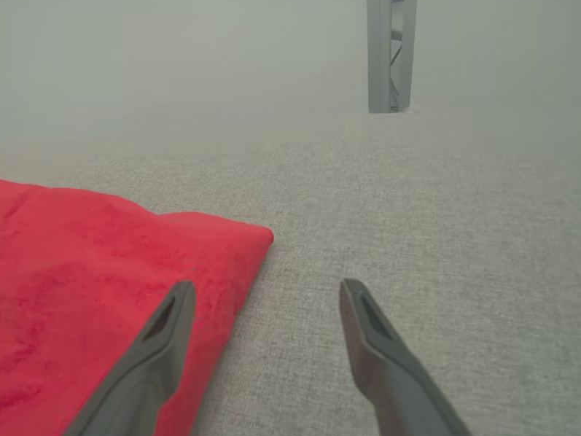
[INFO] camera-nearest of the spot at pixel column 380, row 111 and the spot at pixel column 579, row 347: the spot at pixel column 579, row 347
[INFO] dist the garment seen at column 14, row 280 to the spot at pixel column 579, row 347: 238 millimetres
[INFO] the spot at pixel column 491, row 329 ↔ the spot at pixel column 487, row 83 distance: 556 millimetres
